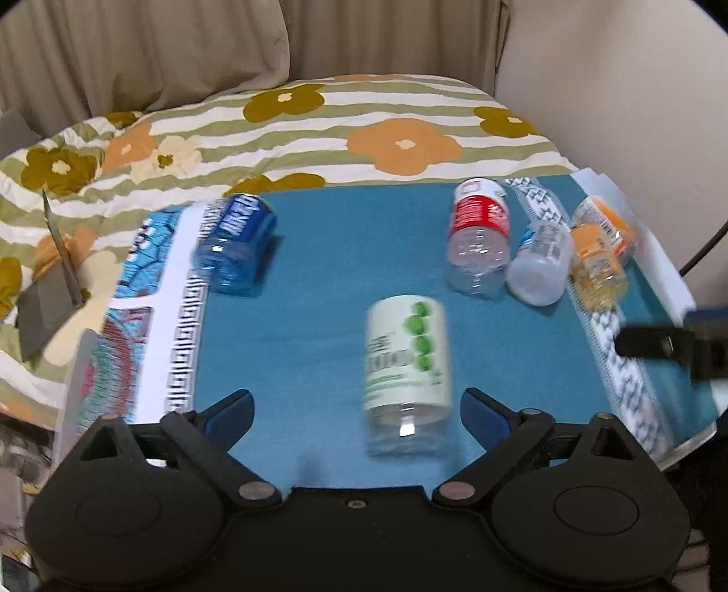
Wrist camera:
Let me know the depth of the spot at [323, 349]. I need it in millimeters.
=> The spot at [323, 349] is at a depth of 286mm.
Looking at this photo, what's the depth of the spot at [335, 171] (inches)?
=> The camera sees the spot at [335, 171] at a depth of 27.6in.
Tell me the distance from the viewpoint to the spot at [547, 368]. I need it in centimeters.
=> The distance from the camera to the spot at [547, 368] is 27.1cm.
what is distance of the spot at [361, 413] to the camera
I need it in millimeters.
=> In this image, the depth of the spot at [361, 413] is roughly 257mm.
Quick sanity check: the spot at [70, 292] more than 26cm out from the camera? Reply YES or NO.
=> YES
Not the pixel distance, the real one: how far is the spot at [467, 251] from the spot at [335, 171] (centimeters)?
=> The distance of the spot at [467, 251] from the spot at [335, 171] is about 51.2cm.
